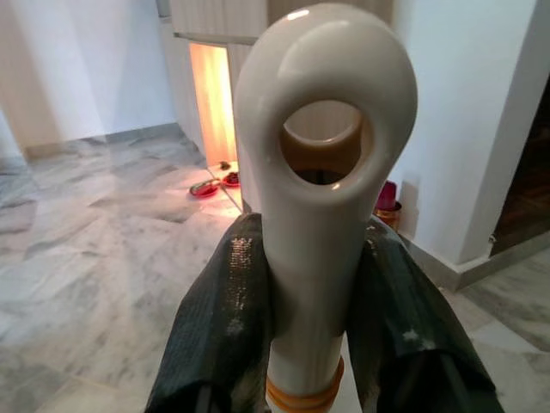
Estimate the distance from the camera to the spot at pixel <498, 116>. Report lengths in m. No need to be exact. Around 0.88 m
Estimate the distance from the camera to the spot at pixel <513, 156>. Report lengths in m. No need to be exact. Around 0.93 m
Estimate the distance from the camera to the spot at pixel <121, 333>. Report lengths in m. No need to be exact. Around 1.03 m
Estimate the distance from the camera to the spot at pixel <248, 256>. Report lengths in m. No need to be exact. Around 0.07 m
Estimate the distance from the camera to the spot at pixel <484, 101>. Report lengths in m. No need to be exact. Around 0.90 m
